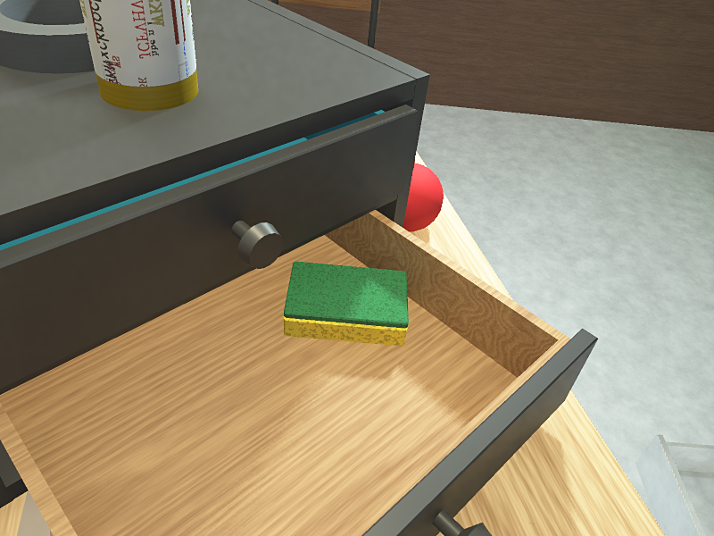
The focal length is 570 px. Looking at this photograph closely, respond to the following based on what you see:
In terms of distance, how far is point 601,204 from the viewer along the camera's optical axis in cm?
238.9

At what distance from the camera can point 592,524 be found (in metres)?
0.368

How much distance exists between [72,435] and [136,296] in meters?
0.119

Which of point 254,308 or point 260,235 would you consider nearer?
point 260,235

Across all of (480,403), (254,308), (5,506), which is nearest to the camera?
(5,506)

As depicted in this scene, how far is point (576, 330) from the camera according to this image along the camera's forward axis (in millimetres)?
1803

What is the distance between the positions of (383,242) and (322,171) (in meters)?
0.128

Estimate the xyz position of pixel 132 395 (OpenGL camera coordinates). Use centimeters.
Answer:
(-15.4, -8.7, -38.8)

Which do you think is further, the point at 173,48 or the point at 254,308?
the point at 254,308

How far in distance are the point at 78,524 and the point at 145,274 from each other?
148mm

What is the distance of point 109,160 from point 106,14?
7.9 cm

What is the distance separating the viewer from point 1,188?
26.4 cm

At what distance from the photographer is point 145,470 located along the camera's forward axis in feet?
1.143

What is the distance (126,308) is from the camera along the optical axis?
1.025ft

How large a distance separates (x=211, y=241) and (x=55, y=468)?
6.64 inches

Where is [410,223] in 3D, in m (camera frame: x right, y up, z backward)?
(0.053, 0.043, -0.558)

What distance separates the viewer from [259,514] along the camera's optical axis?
33.4 cm

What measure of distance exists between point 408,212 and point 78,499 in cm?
35.8

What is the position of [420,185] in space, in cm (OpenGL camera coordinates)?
(6.1, 7.9, -54.6)

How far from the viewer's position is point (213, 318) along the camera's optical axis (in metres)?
0.449

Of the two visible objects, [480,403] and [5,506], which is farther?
[480,403]

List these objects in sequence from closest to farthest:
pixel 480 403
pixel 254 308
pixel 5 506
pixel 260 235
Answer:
pixel 260 235
pixel 5 506
pixel 480 403
pixel 254 308

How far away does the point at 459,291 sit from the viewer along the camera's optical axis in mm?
438
